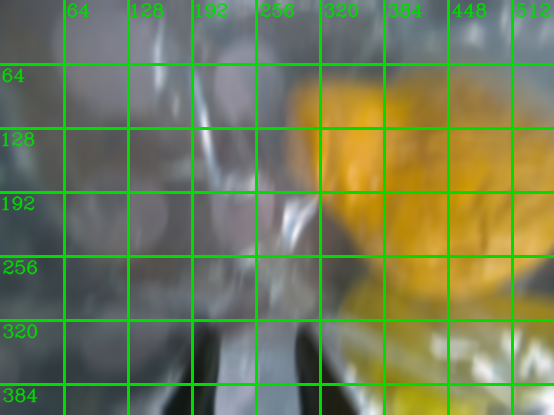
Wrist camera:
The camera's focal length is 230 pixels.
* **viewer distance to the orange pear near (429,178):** 2.7 in
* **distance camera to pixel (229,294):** 3.7 in
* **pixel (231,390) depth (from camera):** 4.2 in
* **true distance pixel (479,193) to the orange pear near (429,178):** 0.5 in
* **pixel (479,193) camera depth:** 2.6 in
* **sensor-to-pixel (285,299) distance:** 4.4 in
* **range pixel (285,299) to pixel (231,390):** 1.8 in
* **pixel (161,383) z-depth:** 3.4 in
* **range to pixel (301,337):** 3.5 in
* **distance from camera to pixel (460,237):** 2.7 in
